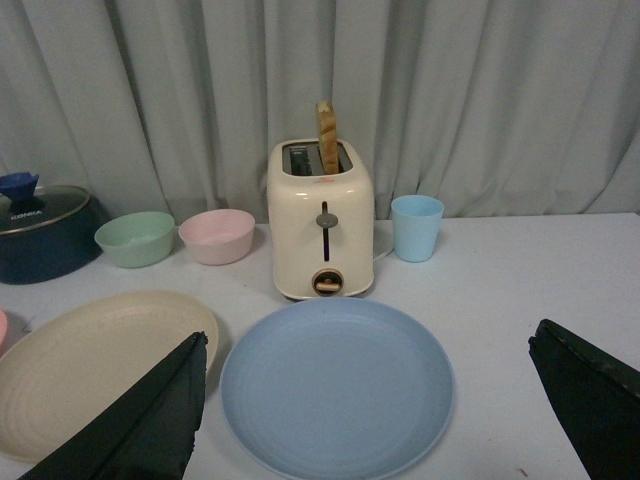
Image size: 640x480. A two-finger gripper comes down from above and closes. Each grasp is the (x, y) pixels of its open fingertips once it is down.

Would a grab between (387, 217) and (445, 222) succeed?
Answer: Yes

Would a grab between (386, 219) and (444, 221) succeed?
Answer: Yes

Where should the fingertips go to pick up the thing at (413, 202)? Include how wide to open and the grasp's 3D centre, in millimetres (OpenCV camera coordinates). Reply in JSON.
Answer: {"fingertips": [[385, 219], [446, 224]], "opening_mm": 90, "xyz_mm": [143, -34, 600]}

